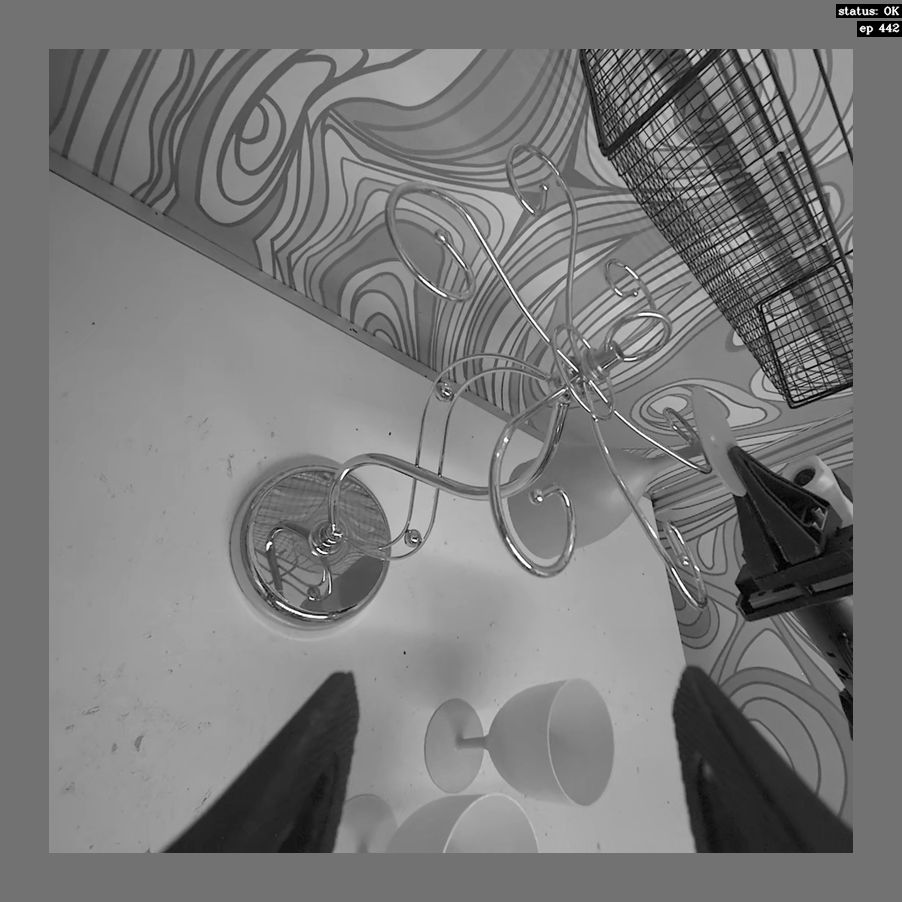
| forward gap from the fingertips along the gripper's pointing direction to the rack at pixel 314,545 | 0.277 m |
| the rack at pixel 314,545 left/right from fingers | 0.178 m left |
